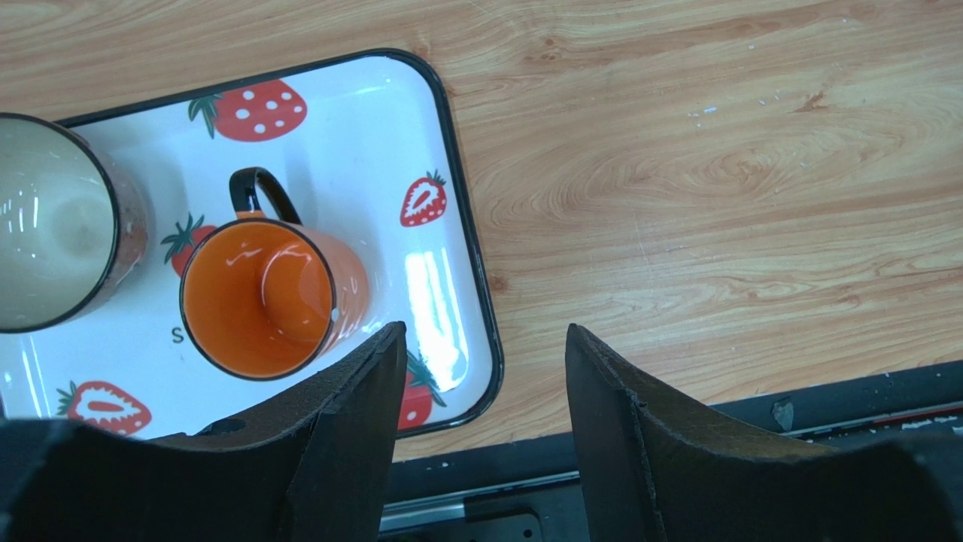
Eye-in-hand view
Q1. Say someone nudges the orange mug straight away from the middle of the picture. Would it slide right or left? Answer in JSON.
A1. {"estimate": "left"}

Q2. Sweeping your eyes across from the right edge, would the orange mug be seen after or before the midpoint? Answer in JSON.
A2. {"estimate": "after"}

